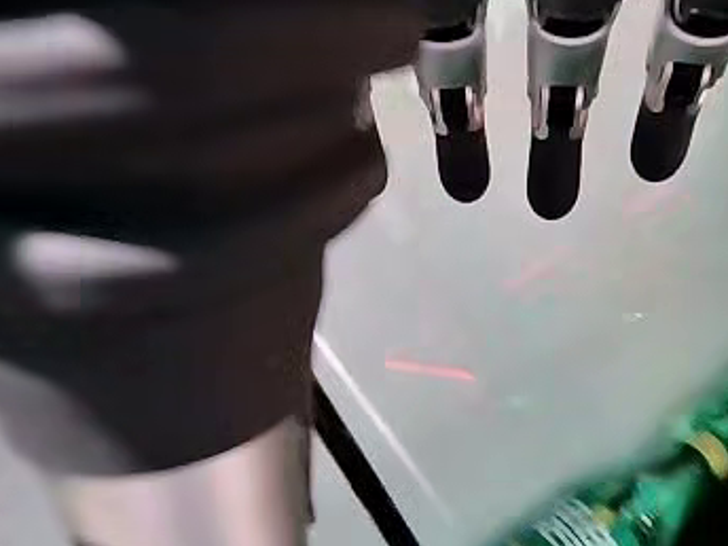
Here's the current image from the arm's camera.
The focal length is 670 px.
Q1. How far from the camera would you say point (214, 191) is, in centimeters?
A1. 5.7 cm.

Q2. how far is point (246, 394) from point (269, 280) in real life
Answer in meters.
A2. 0.012 m.

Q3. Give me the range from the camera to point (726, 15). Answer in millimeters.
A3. 108 mm.

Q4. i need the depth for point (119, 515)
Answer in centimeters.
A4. 7.0 cm.

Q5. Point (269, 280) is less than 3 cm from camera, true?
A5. Nope.

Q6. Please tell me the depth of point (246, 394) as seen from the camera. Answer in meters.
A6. 0.067 m.

